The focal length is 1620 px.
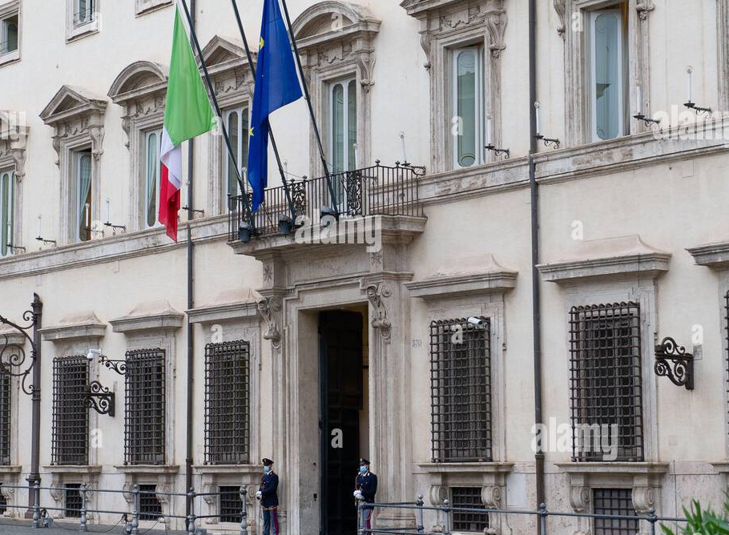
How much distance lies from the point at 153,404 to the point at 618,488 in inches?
414

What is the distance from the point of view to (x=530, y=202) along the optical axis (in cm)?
2245

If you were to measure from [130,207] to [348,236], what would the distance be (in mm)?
7000

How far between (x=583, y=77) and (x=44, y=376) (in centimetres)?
1416

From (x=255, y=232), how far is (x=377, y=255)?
2.48 meters

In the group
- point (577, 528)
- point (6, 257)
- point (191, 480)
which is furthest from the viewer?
point (6, 257)

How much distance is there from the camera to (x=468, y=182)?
76.8ft

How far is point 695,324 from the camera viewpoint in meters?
20.2

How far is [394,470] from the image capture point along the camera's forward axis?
23789 millimetres

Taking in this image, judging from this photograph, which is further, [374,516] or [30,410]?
[30,410]

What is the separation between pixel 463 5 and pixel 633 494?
7.61 m

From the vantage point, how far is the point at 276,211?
26106mm

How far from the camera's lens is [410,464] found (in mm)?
23856

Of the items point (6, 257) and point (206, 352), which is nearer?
point (206, 352)

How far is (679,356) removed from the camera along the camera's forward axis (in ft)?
66.0

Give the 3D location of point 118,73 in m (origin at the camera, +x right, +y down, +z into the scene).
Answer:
(-4.61, -3.65, 30.29)

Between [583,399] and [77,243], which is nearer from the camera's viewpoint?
[583,399]

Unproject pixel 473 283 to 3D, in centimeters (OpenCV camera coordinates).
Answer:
(154, 23, 2286)

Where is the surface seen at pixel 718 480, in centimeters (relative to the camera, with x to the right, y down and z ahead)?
(430, 259, 1973)

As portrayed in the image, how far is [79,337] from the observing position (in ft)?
101

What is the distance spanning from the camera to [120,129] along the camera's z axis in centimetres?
3035

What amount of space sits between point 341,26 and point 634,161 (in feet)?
20.8

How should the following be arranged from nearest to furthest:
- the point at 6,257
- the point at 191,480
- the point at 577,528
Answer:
1. the point at 577,528
2. the point at 191,480
3. the point at 6,257
